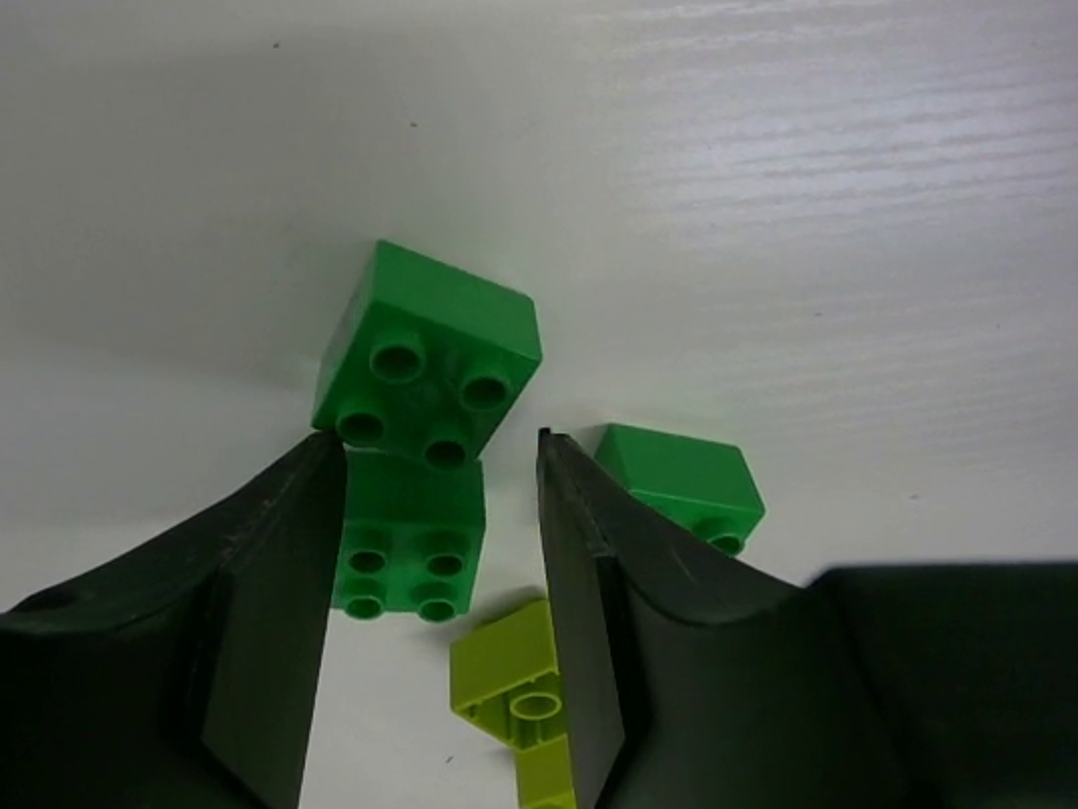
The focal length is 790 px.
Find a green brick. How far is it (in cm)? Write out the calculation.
Location: (432, 356)
Opposite edges: (396, 452), (465, 273)
Span in the image = sqrt((465 - 396)**2 + (452 - 273)**2) = 192 px
Physical span ~ 3.5 cm
Distance = focal length * physical span / span in the image = 790 * 3.5 / 192 = 14.4 cm
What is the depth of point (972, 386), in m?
0.17
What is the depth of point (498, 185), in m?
0.14
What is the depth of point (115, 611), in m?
0.07
